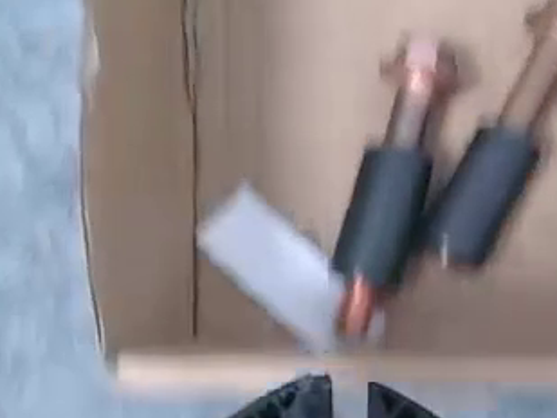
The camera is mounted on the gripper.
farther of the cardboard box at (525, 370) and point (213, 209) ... Point (213, 209)
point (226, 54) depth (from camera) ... 22.1 cm
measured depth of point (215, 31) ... 22.2 cm
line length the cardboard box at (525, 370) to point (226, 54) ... 12.3 cm
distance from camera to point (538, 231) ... 20.6 cm
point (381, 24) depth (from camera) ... 22.0 cm
